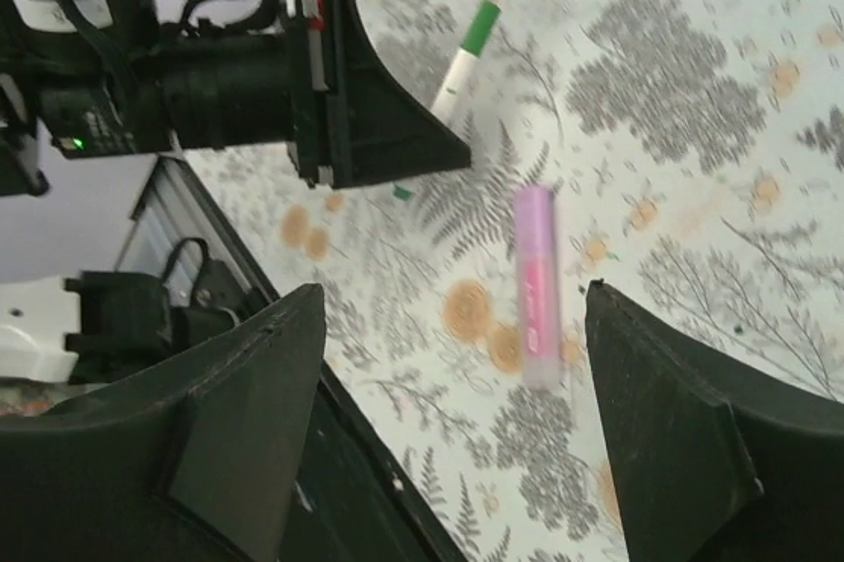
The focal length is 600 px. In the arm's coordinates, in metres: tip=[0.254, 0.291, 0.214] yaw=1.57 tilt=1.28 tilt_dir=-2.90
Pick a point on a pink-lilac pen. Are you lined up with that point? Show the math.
Pink-lilac pen: at (537, 258)
Going straight down, the gripper lands at: (707, 357)
Offset right in the picture ~ -0.084 m
Offset up in the picture ~ 0.060 m
Picture right, in the arm's axes = (cos(yaw), sin(yaw)) = (cos(1.57), sin(1.57)) = (0.001, 1.000)
Picture up, in the arm's axes = (-sin(yaw), cos(yaw)) = (-1.000, 0.001)
Move = offset right * picture right + offset up * picture up = -0.084 * (0.001, 1.000) + 0.060 * (-1.000, 0.001) = (-0.060, -0.084) m
New position = tip + move = (0.254, 0.291) + (-0.060, -0.084) = (0.194, 0.207) m
Distance to move = sqrt((-0.060)**2 + (-0.084)**2) = 0.103 m
Lined up (within 0.02 m)? 0.103 >= 0.02, so no
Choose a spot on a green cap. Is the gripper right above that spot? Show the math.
Green cap: at (479, 32)
Going straight down, the gripper lands at: (707, 357)
Offset right in the picture ~ -0.074 m
Offset up in the picture ~ 0.172 m
Picture right, in the arm's axes = (cos(yaw), sin(yaw)) = (cos(1.57), sin(1.57)) = (0.001, 1.000)
Picture up, in the arm's axes = (-sin(yaw), cos(yaw)) = (-1.000, 0.001)
Move = offset right * picture right + offset up * picture up = -0.074 * (0.001, 1.000) + 0.172 * (-1.000, 0.001) = (-0.172, -0.074) m
New position = tip + move = (0.254, 0.291) + (-0.172, -0.074) = (0.082, 0.217) m
Distance to move = sqrt((-0.172)**2 + (-0.074)**2) = 0.187 m
Lined up (within 0.02 m)? 0.187 >= 0.02, so no
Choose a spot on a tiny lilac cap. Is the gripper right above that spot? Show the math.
Tiny lilac cap: at (537, 199)
Going straight down, the gripper lands at: (707, 357)
Offset right in the picture ~ -0.081 m
Offset up in the picture ~ 0.095 m
Picture right, in the arm's axes = (cos(yaw), sin(yaw)) = (cos(1.57), sin(1.57)) = (0.001, 1.000)
Picture up, in the arm's axes = (-sin(yaw), cos(yaw)) = (-1.000, 0.001)
Move = offset right * picture right + offset up * picture up = -0.081 * (0.001, 1.000) + 0.095 * (-1.000, 0.001) = (-0.095, -0.081) m
New position = tip + move = (0.254, 0.291) + (-0.095, -0.081) = (0.159, 0.210) m
Distance to move = sqrt((-0.095)**2 + (-0.081)**2) = 0.125 m
Lined up (within 0.02 m)? 0.125 >= 0.02, so no
